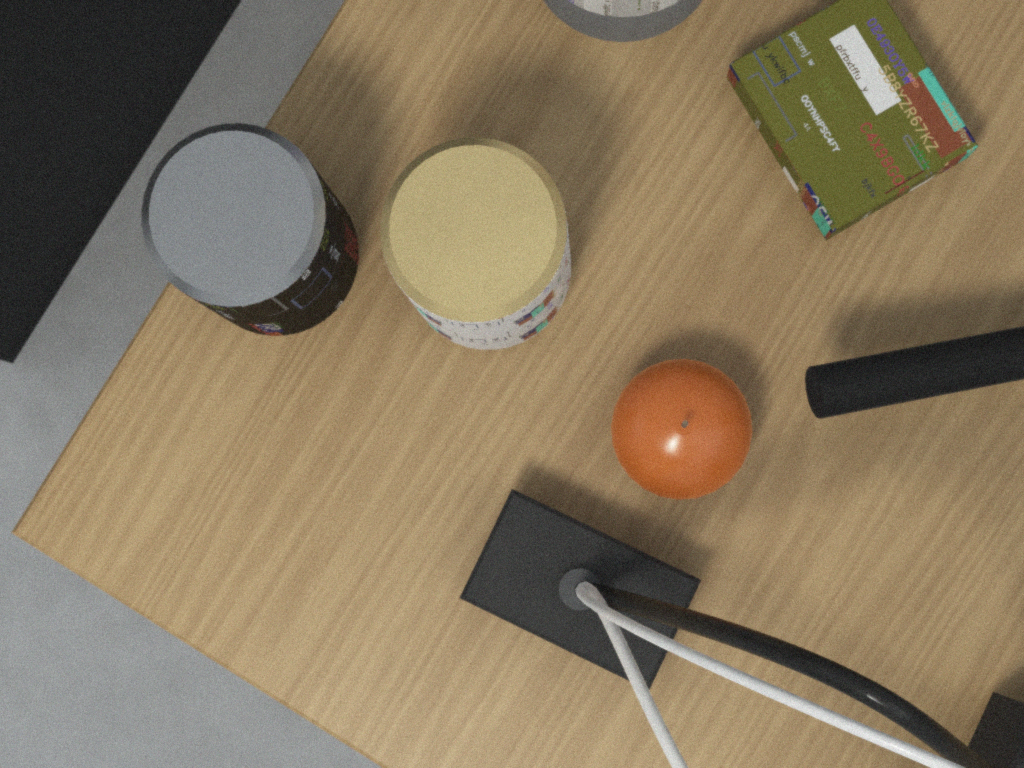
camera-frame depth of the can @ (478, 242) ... 71.9 cm
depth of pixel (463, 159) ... 72.2 cm
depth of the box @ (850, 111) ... 80.2 cm
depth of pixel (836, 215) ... 79.8 cm
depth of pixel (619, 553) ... 78.2 cm
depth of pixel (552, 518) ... 78.5 cm
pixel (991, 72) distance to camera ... 82.6 cm
